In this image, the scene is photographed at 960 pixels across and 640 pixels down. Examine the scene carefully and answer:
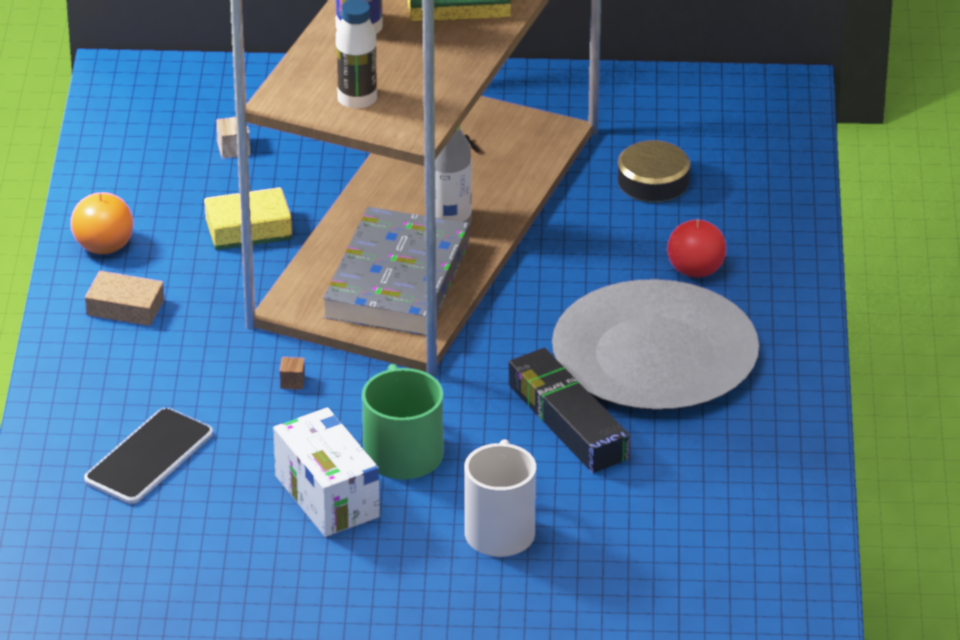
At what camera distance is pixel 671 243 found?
183.28 inches

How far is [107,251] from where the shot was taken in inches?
184.69

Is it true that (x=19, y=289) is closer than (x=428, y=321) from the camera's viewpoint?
No

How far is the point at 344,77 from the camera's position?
4405 mm

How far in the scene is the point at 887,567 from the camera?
5.488 meters

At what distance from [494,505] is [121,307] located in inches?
22.92

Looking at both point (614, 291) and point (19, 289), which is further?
point (19, 289)

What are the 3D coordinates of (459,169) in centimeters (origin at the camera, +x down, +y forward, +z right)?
(-17.3, 466.3, -2.4)

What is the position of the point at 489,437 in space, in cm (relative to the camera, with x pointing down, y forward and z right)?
(12.9, 445.3, 1.0)

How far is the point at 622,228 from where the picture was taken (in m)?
4.751

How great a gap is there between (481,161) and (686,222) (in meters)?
0.298

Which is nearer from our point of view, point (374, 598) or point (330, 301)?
point (374, 598)

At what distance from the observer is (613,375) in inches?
178.39

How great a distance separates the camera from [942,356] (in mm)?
5844

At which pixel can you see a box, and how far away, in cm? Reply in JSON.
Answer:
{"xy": [326, 472], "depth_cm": 429.9}

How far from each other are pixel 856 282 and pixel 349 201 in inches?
55.30

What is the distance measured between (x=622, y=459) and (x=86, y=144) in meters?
0.860

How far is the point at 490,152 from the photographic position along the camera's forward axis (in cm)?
484.6
